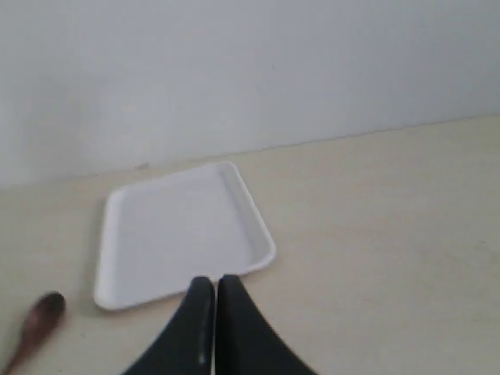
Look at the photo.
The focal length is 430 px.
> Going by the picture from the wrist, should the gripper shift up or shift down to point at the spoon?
Down.
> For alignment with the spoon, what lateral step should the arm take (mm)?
Left by 171 mm.
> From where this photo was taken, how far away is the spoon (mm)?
436 mm.
